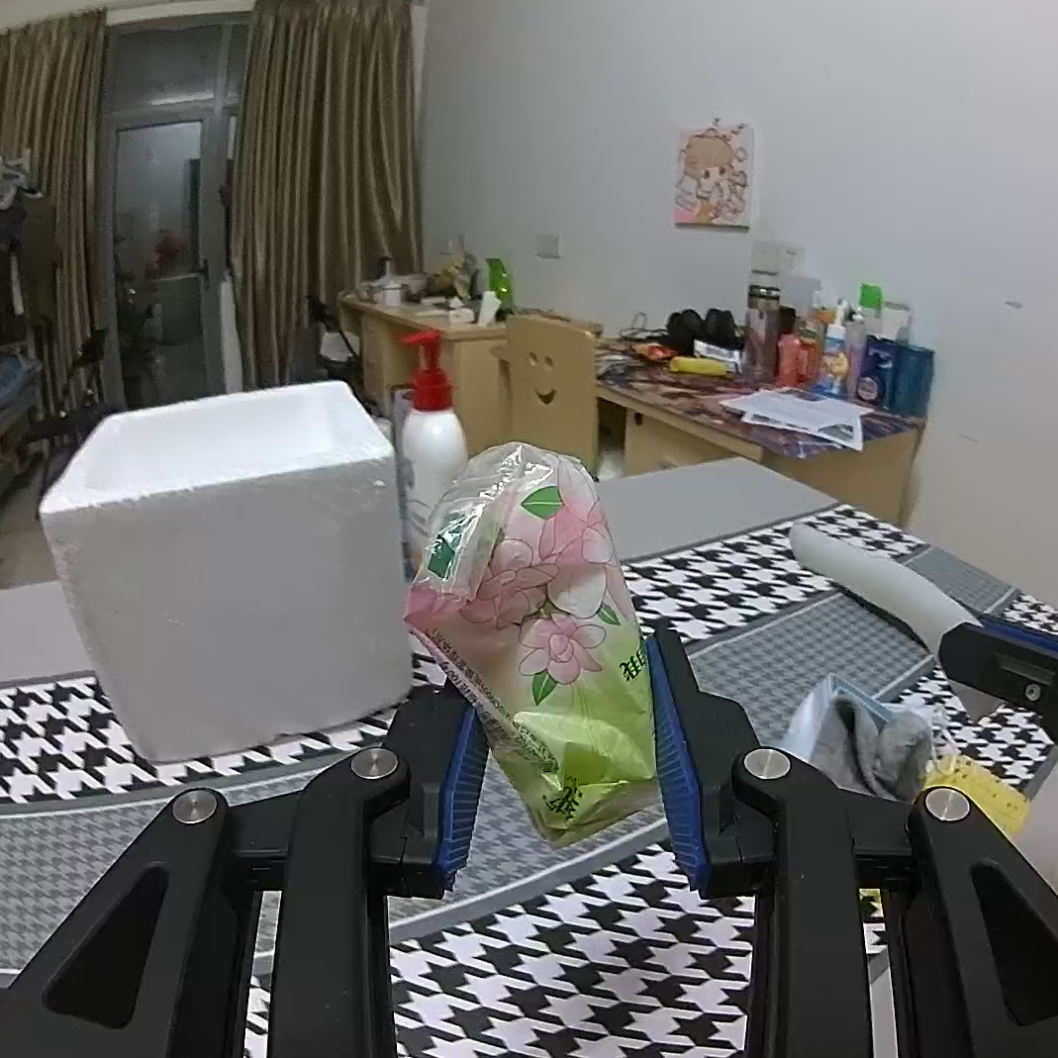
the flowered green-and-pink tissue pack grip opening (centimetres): 3.4
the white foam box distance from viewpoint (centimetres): 24.8
